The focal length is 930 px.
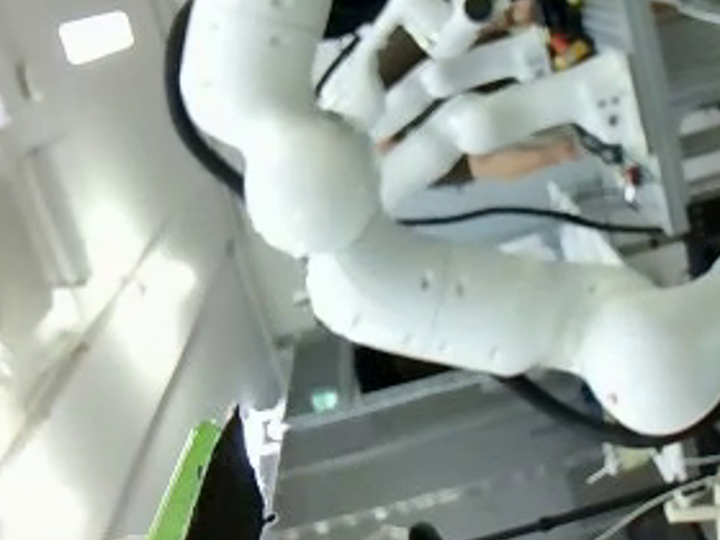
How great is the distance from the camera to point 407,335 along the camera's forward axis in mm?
819

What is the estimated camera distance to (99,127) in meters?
3.956

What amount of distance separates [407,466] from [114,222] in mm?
2334

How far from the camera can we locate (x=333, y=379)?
591.6 cm

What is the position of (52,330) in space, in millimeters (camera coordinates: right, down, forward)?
(-1020, 212, 3012)

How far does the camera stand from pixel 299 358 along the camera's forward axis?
5.942m

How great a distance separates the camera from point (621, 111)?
1.906 m

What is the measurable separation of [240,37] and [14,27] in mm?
2964

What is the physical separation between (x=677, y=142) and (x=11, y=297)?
6.527ft

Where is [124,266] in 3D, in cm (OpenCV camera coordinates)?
(-99.3, -0.5, 389.0)

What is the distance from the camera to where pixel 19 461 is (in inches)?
101.29

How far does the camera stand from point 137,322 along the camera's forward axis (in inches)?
150.46

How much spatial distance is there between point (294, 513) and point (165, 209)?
1892mm

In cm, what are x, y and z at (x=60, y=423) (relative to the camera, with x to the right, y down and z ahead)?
(-96.6, 50.1, 291.0)

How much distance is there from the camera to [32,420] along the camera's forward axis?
108.17 inches

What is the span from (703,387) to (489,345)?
189mm

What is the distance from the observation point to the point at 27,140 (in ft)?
10.543

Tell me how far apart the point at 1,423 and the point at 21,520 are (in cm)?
28.3
